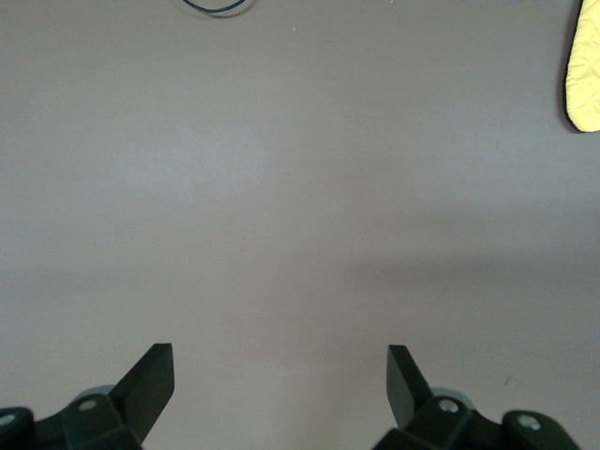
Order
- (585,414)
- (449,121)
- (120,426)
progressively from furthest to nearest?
1. (585,414)
2. (449,121)
3. (120,426)

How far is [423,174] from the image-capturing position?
58.7 cm

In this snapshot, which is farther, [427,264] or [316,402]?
[316,402]

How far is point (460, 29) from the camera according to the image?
0.561 metres

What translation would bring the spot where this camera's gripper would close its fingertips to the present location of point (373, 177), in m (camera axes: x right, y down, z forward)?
(0.125, -0.146, 0.426)

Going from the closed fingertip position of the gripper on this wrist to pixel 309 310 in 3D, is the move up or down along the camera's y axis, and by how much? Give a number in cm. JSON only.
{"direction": "down", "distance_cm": 7.7}

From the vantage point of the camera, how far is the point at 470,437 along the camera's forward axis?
0.097 meters

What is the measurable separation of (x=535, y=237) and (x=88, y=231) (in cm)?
75.5

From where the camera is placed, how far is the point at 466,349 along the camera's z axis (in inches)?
24.27

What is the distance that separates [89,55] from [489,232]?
721 mm

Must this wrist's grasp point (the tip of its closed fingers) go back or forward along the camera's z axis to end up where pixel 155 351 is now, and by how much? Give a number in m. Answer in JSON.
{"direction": "back", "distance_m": 0.022}

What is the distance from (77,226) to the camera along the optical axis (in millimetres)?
628

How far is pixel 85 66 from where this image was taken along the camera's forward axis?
1.958ft

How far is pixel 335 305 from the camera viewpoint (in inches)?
24.31

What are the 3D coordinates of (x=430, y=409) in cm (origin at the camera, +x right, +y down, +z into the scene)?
(3.8, 5.4, 10.7)

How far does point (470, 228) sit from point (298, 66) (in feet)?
1.255

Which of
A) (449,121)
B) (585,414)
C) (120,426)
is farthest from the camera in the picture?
(585,414)

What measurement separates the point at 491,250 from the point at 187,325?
532 mm

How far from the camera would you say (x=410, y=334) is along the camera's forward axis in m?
0.618

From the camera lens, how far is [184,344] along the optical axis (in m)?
0.642

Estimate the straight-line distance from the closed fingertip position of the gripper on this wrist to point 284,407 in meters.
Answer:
0.546

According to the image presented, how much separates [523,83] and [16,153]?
84.6cm

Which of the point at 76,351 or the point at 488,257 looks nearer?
the point at 488,257

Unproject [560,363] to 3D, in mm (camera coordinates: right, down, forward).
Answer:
(437, 228, 611)

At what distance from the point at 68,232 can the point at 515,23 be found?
808mm

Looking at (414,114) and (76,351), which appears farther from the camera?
(76,351)

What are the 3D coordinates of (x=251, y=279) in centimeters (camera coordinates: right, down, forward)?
(-8.7, 8.7, 62.1)
